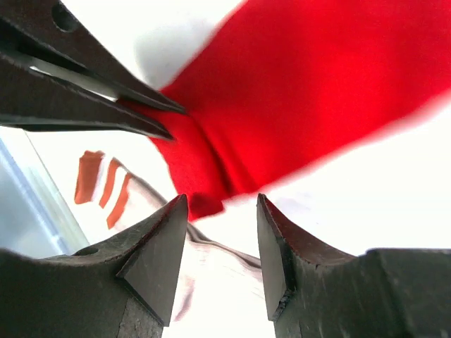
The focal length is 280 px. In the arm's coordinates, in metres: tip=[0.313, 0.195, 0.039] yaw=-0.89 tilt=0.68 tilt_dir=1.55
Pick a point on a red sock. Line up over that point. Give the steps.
Red sock: at (297, 79)
Spot straight below the gripper: (240, 186)
Offset right in the image ≈ 0.026 m
Offset up in the image ≈ 0.062 m
Image right, in the arm's axes = (cos(yaw), sin(yaw)) = (cos(-0.89), sin(-0.89)) = (0.629, -0.777)
Image up, in the arm's axes = (-sin(yaw), cos(yaw)) = (0.777, 0.629)
Move = offset right × image right + offset up × image up = 0.026 × (0.629, -0.777) + 0.062 × (0.777, 0.629) = (0.065, 0.019) m
New position = tip + move = (0.313, 0.195) + (0.065, 0.019) = (0.378, 0.214) m
Distance to move = √(0.065² + 0.019²) = 0.068 m
Lined up already (within 0.02 m)? 0.068 ≥ 0.02, so no
